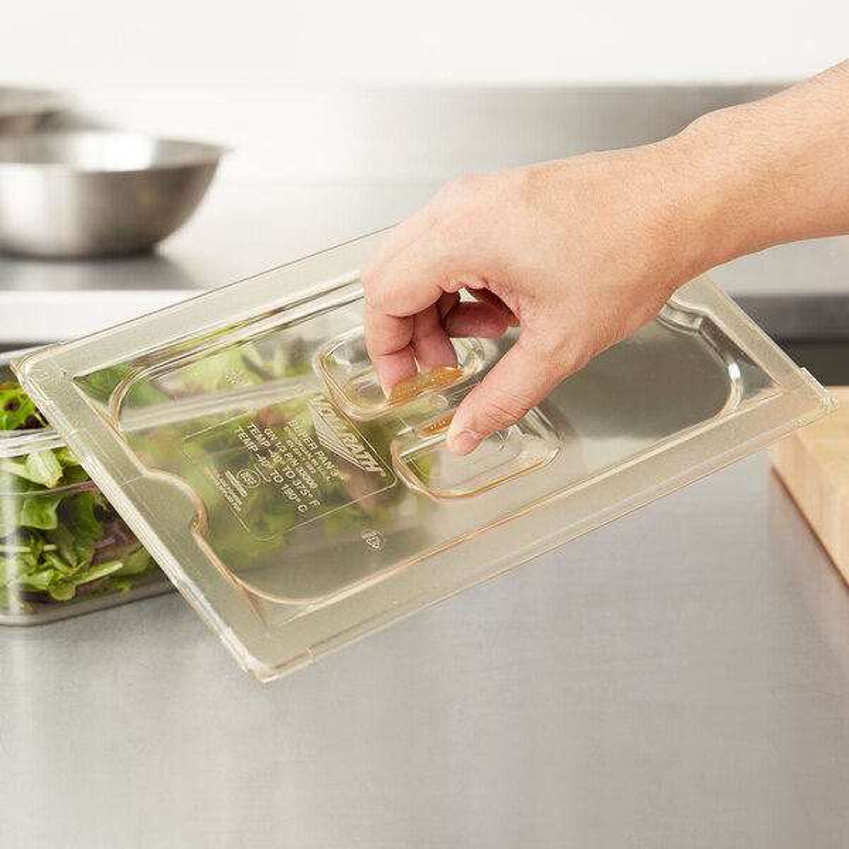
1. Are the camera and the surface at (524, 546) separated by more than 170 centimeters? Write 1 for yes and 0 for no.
0
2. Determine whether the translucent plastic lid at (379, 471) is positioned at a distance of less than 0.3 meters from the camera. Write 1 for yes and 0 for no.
0
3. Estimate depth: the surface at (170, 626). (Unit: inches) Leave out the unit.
32.8
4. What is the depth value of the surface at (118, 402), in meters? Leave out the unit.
0.774
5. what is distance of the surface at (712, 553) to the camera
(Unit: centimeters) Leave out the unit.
89.7
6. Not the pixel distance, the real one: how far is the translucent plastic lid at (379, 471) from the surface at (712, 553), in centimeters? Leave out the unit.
21.6
